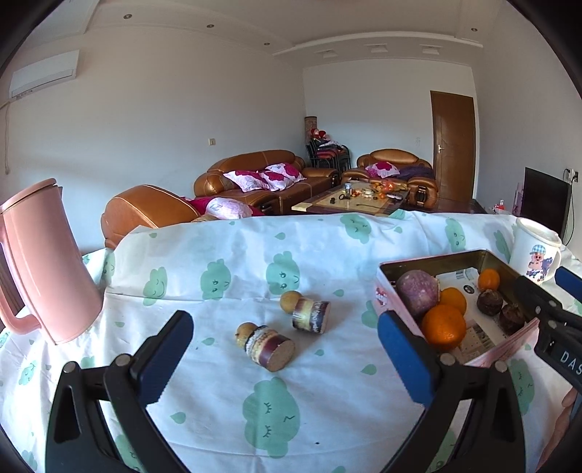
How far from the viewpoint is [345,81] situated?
3.365m

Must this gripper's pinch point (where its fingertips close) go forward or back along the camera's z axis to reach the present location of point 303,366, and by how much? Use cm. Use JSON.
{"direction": "forward", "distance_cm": 4.6}

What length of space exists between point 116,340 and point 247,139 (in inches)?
130.54

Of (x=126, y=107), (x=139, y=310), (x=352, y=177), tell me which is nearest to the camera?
(x=139, y=310)

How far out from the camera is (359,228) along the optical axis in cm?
30.3

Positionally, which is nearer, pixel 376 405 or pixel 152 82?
pixel 376 405

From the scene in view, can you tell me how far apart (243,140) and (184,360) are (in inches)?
128.61

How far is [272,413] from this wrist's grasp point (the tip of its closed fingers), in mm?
91

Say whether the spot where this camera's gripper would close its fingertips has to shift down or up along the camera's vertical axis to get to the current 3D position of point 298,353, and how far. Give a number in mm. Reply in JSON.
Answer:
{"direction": "down", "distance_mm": 62}

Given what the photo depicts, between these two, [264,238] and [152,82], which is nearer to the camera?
[264,238]

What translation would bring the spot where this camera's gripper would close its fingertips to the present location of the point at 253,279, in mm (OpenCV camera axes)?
(-41, 6, 162)

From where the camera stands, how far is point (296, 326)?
20.8 cm

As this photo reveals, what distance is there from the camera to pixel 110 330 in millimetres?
197

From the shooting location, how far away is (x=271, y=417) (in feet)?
0.436

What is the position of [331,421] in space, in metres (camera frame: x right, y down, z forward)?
(0.035, 0.127, 0.125)

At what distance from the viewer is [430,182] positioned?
2.660 metres

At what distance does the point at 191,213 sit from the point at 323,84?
167.58 inches

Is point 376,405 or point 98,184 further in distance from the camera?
point 98,184

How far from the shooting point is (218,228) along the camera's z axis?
32.9cm

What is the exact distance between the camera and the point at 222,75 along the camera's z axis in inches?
90.75

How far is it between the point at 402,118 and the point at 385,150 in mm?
820

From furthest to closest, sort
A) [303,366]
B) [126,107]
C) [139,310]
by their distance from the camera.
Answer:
1. [126,107]
2. [139,310]
3. [303,366]

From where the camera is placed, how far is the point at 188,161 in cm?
231.4

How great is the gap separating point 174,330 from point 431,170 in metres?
3.905

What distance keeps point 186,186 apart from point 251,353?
2.614 m

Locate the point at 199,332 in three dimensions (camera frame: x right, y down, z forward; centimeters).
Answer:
(-9.3, 9.1, 21.9)

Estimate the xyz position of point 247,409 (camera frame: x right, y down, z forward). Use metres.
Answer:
(-0.029, 0.125, 0.140)
